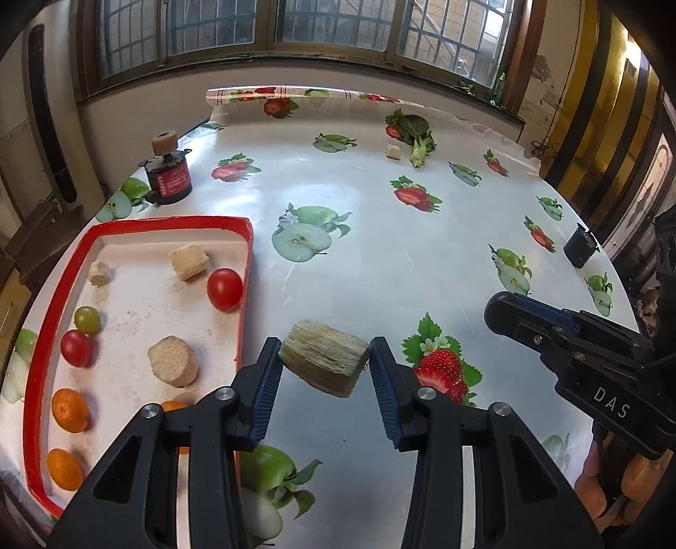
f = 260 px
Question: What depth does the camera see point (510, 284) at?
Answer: approx. 0.263 m

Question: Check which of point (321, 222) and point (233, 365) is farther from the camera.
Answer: point (321, 222)

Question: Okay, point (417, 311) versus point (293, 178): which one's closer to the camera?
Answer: point (417, 311)

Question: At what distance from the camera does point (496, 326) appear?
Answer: approx. 0.134 m

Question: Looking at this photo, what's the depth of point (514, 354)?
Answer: approx. 0.204 m

